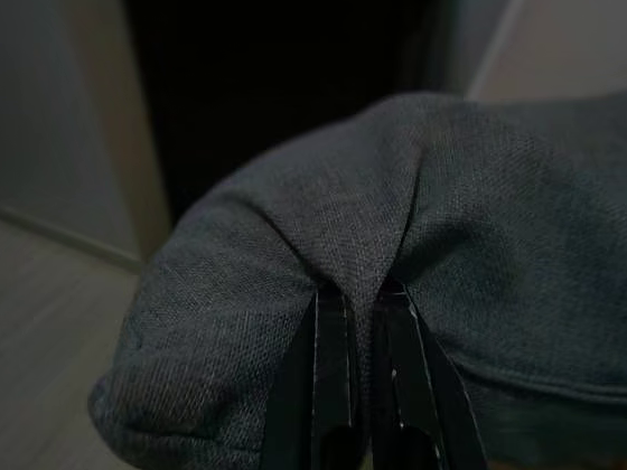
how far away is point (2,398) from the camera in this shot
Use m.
That's 0.876 metres.

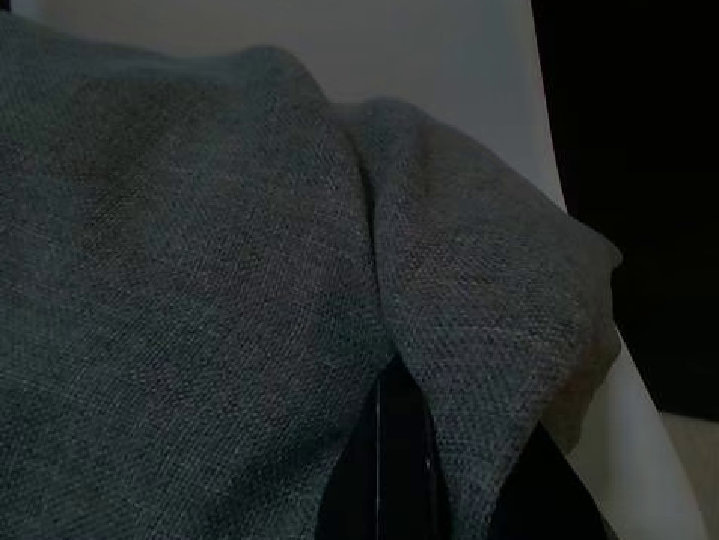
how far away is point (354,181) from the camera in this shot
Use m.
That's 0.118 metres.

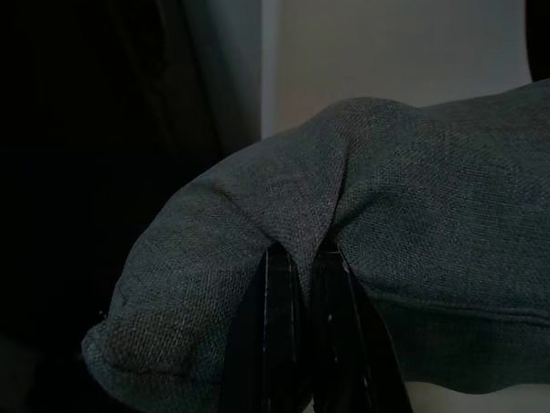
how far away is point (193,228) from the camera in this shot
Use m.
That's 0.116 metres.

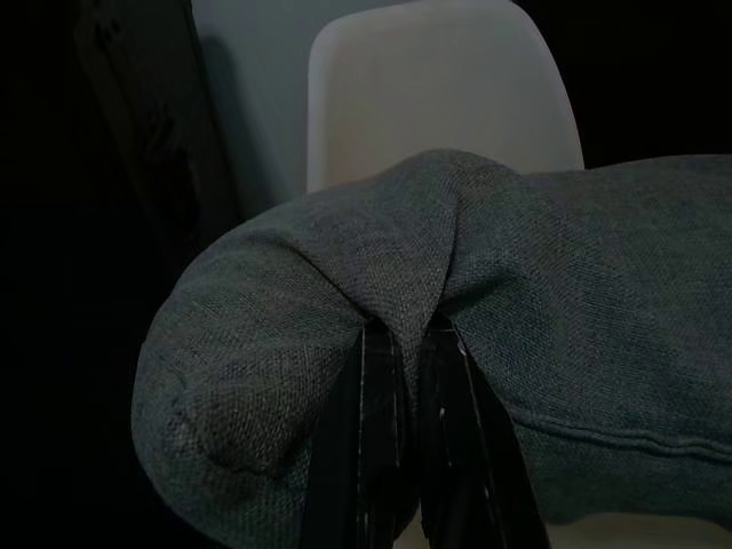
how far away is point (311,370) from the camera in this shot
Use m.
That's 0.092 metres.

